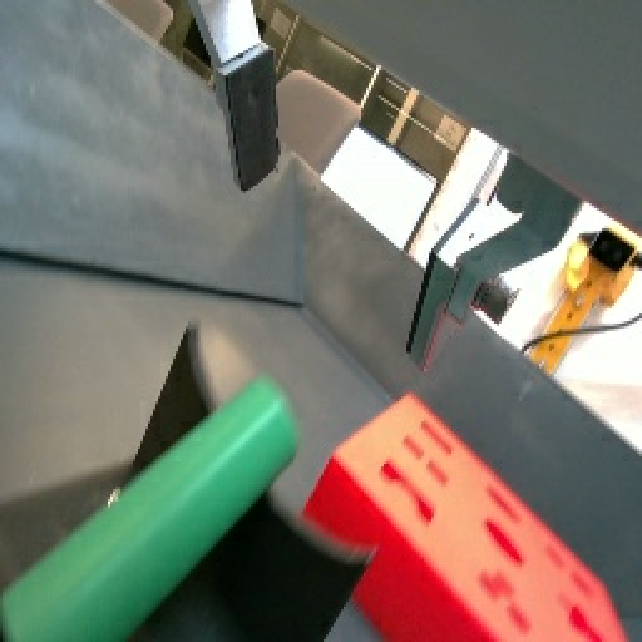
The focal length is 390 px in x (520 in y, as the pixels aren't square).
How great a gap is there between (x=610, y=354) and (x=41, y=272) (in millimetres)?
680

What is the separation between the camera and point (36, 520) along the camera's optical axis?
161mm

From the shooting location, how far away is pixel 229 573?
17.9 cm

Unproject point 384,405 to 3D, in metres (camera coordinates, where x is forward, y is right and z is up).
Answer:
(0.540, 0.098, -0.087)

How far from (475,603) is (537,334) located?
0.434 meters

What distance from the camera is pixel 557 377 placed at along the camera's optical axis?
567 mm

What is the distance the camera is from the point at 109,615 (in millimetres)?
118

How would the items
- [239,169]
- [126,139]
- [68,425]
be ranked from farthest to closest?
[126,139], [68,425], [239,169]

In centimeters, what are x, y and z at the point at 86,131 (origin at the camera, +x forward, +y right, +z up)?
(34.3, -20.1, 12.6)

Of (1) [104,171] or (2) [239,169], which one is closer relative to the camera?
(2) [239,169]

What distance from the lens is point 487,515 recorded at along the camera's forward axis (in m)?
0.329

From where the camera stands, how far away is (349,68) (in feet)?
13.553

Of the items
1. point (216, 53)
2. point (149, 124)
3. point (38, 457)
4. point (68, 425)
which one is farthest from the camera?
point (149, 124)

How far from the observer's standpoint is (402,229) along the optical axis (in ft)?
6.822

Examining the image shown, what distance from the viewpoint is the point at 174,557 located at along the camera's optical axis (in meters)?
0.131

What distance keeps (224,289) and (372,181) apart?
1.824 m

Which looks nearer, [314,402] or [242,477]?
[242,477]

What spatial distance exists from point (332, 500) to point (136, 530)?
148mm

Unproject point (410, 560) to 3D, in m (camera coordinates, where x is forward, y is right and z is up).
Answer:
(0.230, 0.057, -0.106)

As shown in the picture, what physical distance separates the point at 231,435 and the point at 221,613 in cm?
7.6

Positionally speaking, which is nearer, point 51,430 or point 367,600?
point 51,430

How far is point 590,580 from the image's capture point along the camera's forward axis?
0.368 metres

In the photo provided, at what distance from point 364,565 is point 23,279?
27.3 centimetres
